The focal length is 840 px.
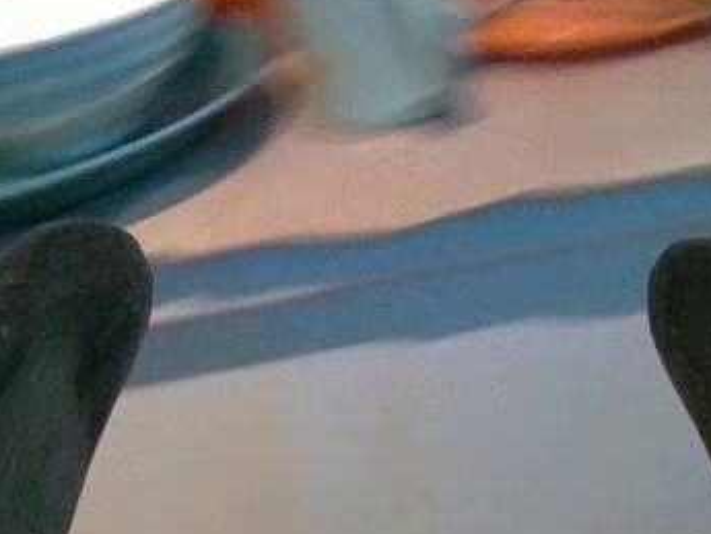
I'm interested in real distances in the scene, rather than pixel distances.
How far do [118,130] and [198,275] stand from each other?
92mm

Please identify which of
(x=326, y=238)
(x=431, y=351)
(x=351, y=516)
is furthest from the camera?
(x=351, y=516)

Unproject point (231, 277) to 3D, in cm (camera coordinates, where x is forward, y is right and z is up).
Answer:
(29.5, -4.3, -0.3)

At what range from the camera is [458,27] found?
329mm

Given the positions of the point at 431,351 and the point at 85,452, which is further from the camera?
the point at 431,351

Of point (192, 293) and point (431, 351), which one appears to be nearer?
point (192, 293)

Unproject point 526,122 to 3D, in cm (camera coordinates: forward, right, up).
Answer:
(33.2, 6.8, 5.7)

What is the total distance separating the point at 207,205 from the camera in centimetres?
31.5

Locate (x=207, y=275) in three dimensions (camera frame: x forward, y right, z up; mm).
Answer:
(294, -52, -3)

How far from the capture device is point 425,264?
295mm

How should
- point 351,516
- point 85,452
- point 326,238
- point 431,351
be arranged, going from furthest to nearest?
point 351,516, point 431,351, point 326,238, point 85,452

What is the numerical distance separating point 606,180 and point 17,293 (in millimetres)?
243

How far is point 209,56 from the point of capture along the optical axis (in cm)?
37.7

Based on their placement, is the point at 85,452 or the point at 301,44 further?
the point at 301,44

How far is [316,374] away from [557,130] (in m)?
0.139

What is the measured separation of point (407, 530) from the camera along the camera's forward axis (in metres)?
0.417

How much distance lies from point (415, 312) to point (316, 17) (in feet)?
0.397

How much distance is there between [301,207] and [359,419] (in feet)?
0.361

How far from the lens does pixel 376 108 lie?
33.3cm

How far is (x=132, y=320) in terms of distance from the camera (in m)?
0.095

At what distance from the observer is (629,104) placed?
0.333 metres

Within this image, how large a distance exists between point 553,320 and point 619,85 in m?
0.102

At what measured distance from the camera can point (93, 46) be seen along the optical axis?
301 millimetres
